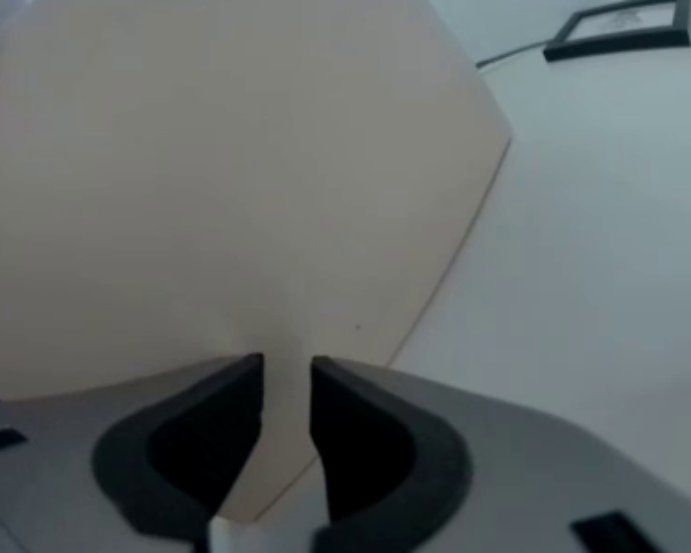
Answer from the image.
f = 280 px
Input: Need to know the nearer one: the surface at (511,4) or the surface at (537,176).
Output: surface at (537,176)
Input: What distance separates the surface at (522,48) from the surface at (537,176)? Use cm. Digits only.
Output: 26.8
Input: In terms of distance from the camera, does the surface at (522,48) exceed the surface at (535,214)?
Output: Yep
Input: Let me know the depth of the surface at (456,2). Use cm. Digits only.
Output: 25.5
